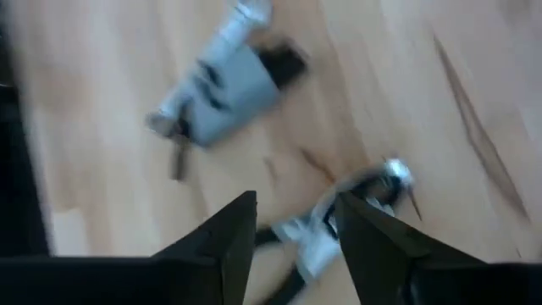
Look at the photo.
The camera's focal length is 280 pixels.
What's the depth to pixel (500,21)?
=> 0.133 m, roughly.
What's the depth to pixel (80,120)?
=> 0.202 m, roughly.
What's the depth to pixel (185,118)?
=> 0.165 m, roughly.
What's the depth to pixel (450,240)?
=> 0.138 m, roughly.
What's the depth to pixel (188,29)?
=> 0.178 m, roughly.
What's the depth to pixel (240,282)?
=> 0.076 m, roughly.
